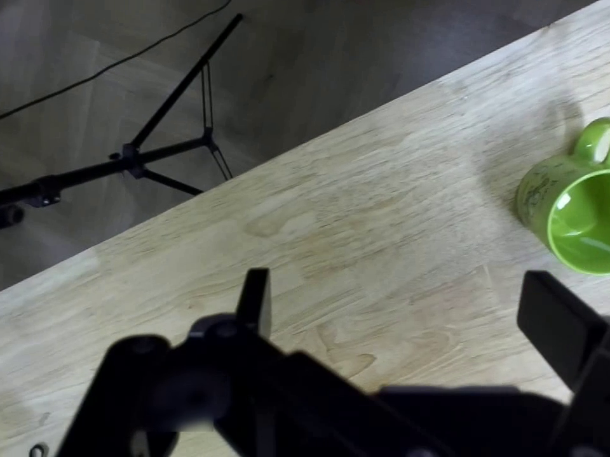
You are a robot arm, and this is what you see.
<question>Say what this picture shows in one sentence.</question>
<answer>A green mug sits on a light wooden table, seen from above with a dark gripper in the foreground and a black tripod standing on the floor beyond the table.</answer>
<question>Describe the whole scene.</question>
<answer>The camera looks down on a pale wooden tabletop whose edge runs diagonally across the view. A bright green mug is at the right side, and black gripper parts fill the bottom. Past the table edge is a darker grey floor with a black tripod and a thin black cable.</answer>
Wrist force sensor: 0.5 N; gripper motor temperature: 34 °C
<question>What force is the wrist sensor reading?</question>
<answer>0.5 N</answer>
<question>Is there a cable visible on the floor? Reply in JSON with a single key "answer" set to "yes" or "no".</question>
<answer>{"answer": "yes"}</answer>
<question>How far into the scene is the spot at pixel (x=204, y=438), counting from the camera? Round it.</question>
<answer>60 centimeters</answer>
